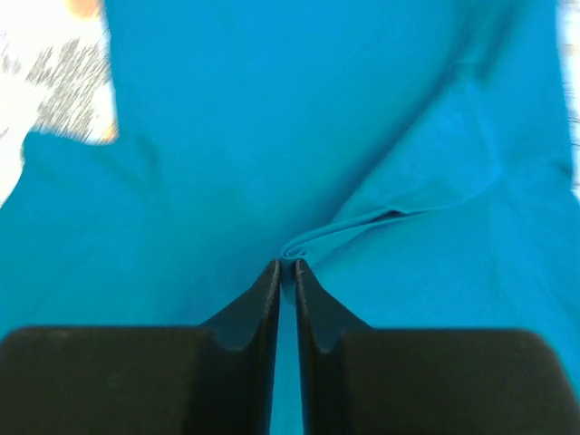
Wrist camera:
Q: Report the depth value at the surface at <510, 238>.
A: Roughly 23.8 cm.
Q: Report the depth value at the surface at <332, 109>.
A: Roughly 24.4 cm.
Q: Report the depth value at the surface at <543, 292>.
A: Roughly 23.6 cm.
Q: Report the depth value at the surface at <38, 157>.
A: Roughly 23.5 cm.
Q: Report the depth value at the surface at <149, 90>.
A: Roughly 24.0 cm.
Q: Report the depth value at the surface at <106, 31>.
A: Roughly 24.2 cm.
